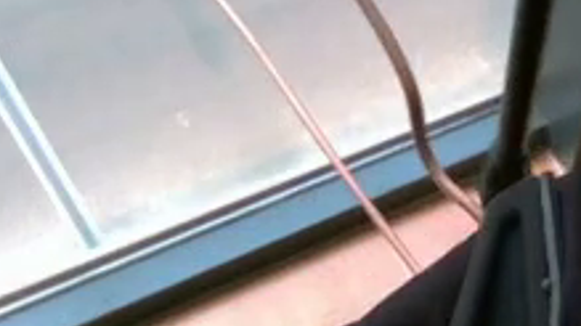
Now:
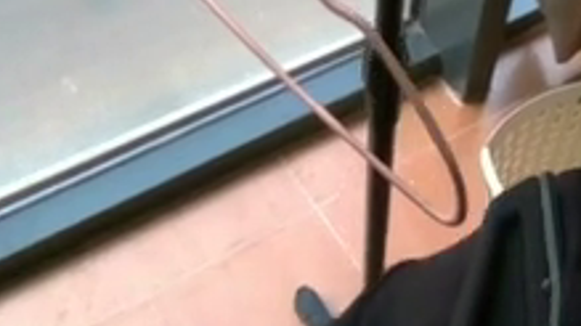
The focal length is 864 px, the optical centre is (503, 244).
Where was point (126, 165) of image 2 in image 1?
[226, 226]
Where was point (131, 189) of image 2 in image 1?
[230, 251]
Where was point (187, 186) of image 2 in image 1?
[285, 250]
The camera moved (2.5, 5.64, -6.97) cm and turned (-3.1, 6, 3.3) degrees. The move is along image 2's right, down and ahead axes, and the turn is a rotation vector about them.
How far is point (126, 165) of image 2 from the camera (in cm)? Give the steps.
Same point in image 1: (226, 226)
Lens distortion: small
With the camera's turn undone = (226, 226) rotated by (3.1, -6, -3.3) degrees = (120, 197)
Parallax in y = 197 - 165 = 32 px
Pixels from centre = 197 - 244 = -47 px
Depth = (focal length · move down - pixels from centre · move ahead) / parallax = (864 · 5.64 - (-47) · (-6.97)) / 32 = (4872.96 - 327.59) / 32 = 4545.37 / 32 = 142.0 cm
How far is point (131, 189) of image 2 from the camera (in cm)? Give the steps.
Same point in image 1: (230, 251)
Lens distortion: small
With the camera's turn undone = (230, 251) rotated by (3.1, -6, -3.3) degrees = (126, 223)
Parallax in y = 223 - 189 = 34 px
Pixels from centre = 223 - 244 = -21 px
Depth = (focal length · move down - pixels from centre · move ahead) / parallax = (864 · 5.64 - (-21) · (-6.97)) / 34 = (4872.96 - 146.37) / 34 = 4726.59 / 34 = 139.0 cm
